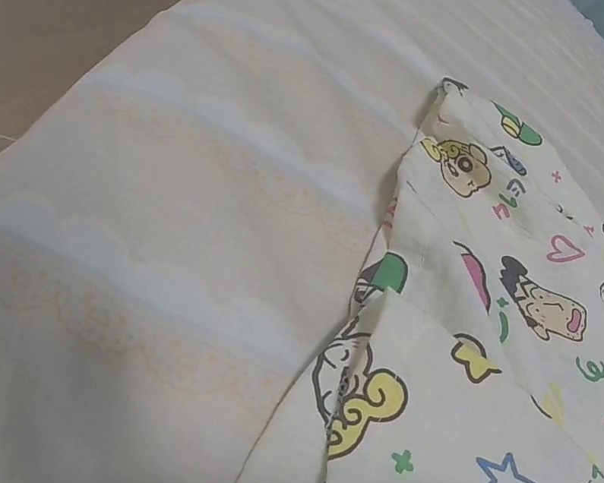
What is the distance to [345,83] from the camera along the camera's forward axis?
23.1cm

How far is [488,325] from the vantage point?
0.145 metres

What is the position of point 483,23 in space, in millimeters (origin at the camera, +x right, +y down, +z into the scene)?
(174, -252, 401)

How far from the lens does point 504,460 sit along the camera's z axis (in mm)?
112

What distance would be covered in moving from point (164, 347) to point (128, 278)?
0.084 ft

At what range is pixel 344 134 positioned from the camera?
0.671ft

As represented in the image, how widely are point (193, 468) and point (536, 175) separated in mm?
262

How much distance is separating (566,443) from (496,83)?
0.310m

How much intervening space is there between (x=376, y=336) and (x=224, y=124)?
112 mm

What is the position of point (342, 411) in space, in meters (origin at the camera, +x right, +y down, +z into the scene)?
(0.010, 0.050, 0.112)

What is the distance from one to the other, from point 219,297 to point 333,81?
14.7cm

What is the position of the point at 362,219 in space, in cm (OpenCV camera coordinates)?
(2.6, -1.0, 17.7)

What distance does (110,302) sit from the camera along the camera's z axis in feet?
0.398

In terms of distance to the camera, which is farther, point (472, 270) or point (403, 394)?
point (472, 270)

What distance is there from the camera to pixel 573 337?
0.170 metres

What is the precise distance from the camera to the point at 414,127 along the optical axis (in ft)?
0.770

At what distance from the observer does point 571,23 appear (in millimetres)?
703

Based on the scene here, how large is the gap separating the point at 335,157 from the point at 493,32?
338 mm

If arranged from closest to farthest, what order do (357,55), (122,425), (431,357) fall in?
(122,425) → (431,357) → (357,55)

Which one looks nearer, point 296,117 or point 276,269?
point 276,269

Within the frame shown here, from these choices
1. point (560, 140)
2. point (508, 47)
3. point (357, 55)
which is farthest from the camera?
point (508, 47)

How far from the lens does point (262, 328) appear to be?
13.2 centimetres

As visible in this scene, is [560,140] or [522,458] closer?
[522,458]
